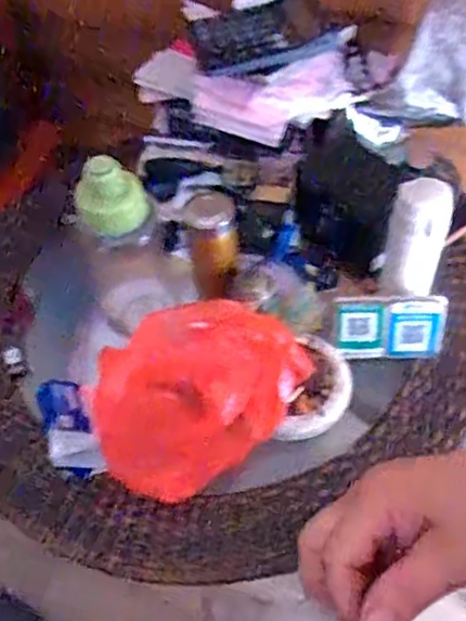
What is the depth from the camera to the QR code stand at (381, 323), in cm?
87.6
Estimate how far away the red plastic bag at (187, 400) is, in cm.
79.9
